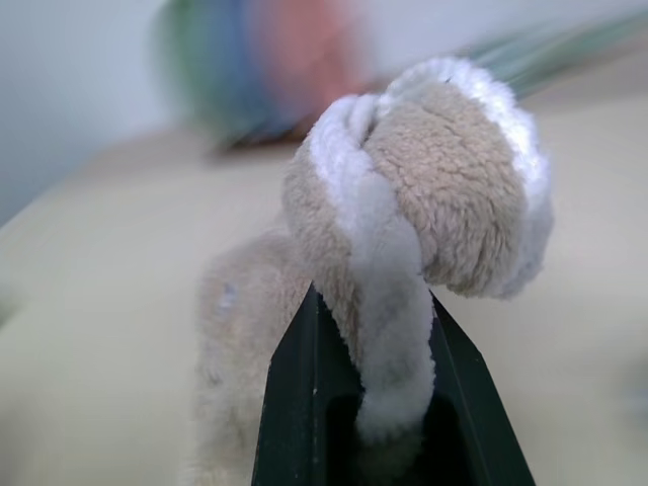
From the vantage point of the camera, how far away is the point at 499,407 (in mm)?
58

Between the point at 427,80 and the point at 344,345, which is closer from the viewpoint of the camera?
the point at 344,345

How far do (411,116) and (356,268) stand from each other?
3.5 centimetres

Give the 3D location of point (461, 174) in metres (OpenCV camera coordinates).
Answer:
(0.024, -0.012, 0.069)

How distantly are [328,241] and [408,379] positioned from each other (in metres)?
0.025

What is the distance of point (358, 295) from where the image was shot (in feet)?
0.203

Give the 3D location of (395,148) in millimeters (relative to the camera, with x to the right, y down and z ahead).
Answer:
(14, -17, 73)

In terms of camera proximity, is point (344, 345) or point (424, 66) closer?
point (344, 345)

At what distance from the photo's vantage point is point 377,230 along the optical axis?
0.205 ft

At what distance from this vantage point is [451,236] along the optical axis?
6.8 cm

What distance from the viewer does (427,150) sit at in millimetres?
72

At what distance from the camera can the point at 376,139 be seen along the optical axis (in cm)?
7.7

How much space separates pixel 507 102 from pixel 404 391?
56mm

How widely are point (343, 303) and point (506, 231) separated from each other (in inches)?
1.23

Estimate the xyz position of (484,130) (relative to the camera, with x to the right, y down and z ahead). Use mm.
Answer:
(30, -20, 72)

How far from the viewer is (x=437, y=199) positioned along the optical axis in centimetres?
6.8

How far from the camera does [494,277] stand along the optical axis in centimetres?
7.1

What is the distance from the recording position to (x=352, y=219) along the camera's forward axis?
0.214 feet

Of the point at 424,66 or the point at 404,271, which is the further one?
the point at 424,66

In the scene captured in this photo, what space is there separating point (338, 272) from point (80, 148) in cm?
102.9
